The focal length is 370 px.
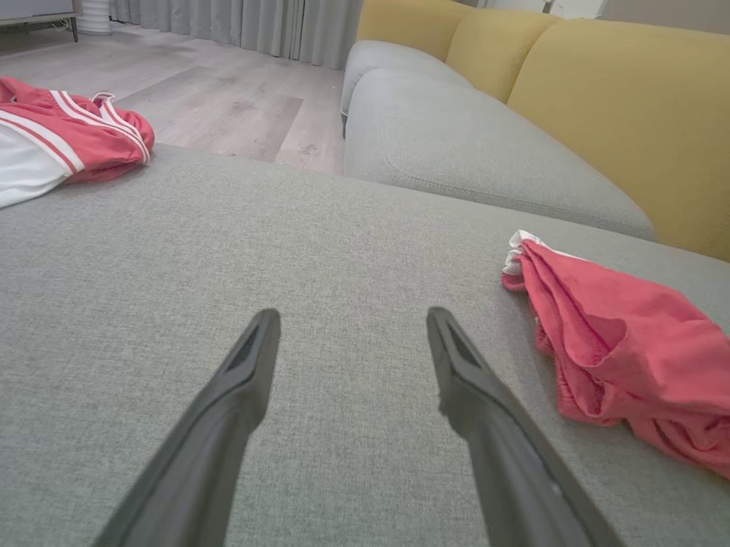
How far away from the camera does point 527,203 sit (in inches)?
25.32

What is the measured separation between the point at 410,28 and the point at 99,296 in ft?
9.251

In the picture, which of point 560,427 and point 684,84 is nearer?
point 560,427

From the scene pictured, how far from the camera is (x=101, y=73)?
5.977 feet

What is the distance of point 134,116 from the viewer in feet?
1.279

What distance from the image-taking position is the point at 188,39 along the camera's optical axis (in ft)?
9.946

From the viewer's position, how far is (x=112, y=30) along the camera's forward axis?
275.6cm

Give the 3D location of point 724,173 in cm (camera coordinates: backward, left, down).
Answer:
(-65.4, -63.4, -17.7)

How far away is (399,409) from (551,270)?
0.135 metres

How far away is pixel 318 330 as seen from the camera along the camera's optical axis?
0.219 metres

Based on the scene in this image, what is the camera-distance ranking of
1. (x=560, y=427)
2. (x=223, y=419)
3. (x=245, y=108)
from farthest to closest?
(x=245, y=108)
(x=560, y=427)
(x=223, y=419)

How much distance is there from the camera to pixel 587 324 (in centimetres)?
20.4

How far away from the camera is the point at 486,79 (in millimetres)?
1780

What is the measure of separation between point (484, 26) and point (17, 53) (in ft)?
7.953

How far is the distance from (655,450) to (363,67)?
67.66 inches

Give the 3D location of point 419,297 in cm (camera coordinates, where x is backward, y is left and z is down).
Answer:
(-26.1, -3.8, 1.7)

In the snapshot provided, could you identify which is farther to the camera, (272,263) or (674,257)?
(674,257)

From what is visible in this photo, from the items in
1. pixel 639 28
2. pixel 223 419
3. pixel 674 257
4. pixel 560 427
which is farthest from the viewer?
pixel 639 28

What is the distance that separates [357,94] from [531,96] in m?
0.628

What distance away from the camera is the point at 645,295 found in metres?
0.261

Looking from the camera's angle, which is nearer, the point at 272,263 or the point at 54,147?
the point at 272,263

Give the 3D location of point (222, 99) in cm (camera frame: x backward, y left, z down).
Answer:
(-187.7, 71.8, -88.2)

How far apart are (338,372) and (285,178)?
0.258 metres
